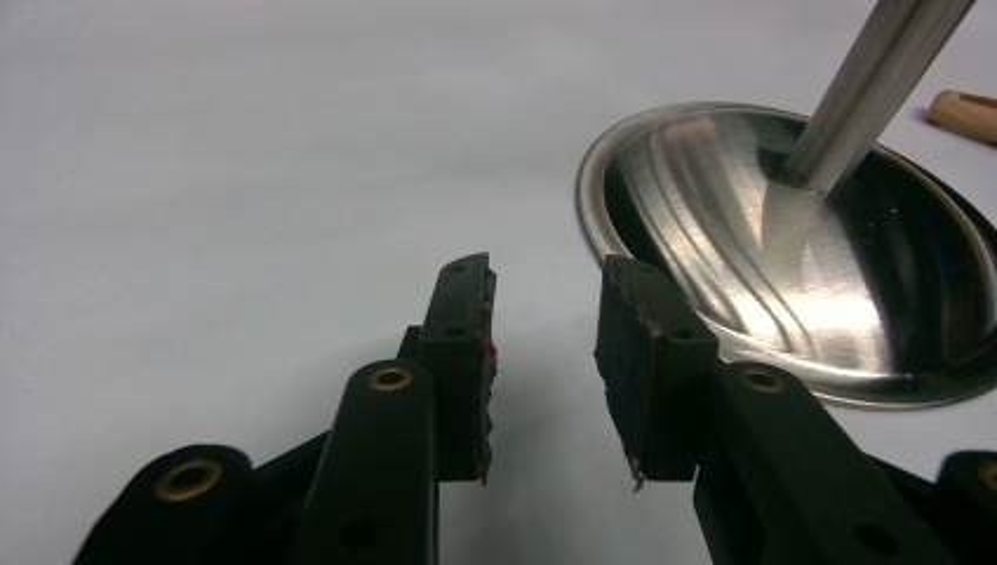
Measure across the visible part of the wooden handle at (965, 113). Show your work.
Real size ≈ 1.8 cm
Edges: (960, 133), (970, 94)
Size in pixels = √((970 - 960)² + (133 - 94)²) = 40 px
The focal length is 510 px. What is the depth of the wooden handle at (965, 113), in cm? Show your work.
Distance = focal length · real size / size in pixels = 510 · 1.8 / 40 = 22.9 cm
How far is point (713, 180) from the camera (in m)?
0.19
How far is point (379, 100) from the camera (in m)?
0.22
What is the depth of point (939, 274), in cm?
16.2
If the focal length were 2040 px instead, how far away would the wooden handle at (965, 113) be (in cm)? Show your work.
Distance = focal length · real size / size in pixels = 2040 · 1.8 / 40 = 91.8 cm
